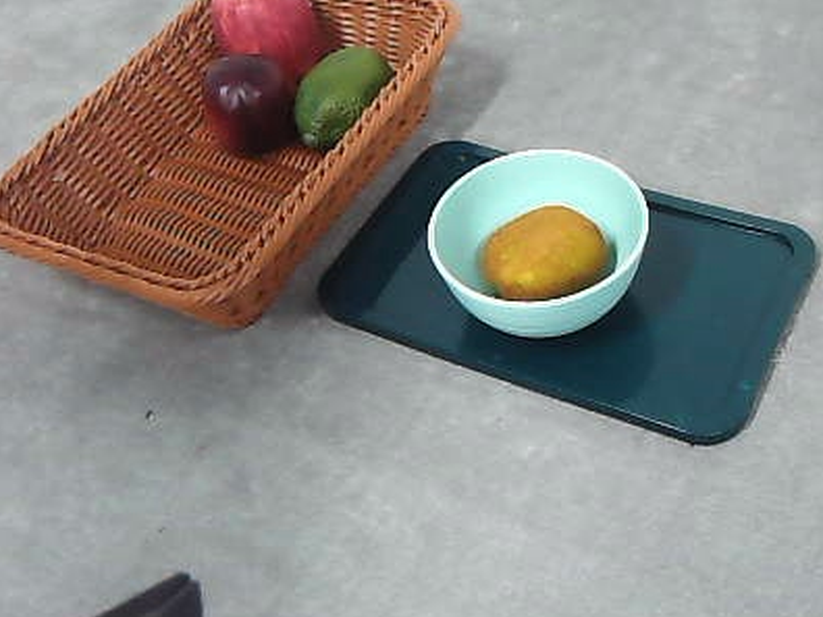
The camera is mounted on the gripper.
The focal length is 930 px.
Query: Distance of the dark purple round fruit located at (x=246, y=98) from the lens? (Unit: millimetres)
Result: 591 millimetres or so.
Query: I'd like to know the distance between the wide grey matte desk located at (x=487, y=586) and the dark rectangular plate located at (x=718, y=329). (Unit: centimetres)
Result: Roughly 19.4 centimetres.
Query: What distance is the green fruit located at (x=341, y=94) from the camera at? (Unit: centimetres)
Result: I'd estimate 59.0 centimetres.
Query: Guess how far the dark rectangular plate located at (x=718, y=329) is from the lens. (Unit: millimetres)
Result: 524 millimetres or so.
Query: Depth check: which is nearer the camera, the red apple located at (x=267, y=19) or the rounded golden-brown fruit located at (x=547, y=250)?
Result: It looks like the rounded golden-brown fruit is nearer.
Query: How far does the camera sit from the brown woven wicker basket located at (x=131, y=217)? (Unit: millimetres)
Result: Roughly 611 millimetres.
